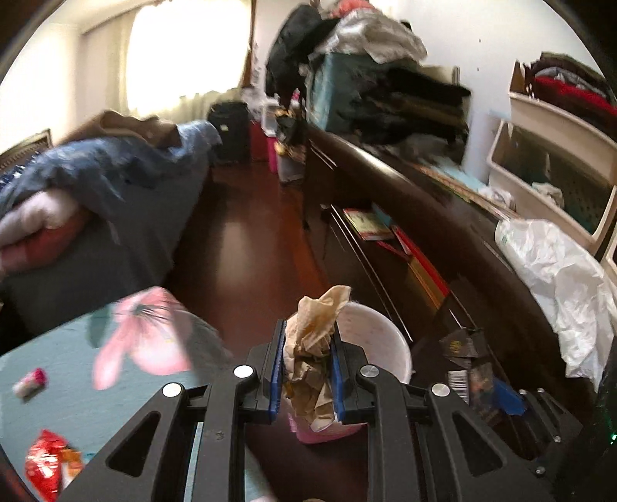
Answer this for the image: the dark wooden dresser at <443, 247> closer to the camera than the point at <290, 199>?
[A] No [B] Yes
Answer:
B
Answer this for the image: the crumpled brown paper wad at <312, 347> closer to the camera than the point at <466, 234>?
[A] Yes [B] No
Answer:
A
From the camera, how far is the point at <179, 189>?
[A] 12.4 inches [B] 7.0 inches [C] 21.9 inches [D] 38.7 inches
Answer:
D
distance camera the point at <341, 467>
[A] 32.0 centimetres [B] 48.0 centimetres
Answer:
B
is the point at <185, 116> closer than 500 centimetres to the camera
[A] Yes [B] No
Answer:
A
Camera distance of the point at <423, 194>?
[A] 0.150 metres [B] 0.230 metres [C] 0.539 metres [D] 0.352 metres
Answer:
D
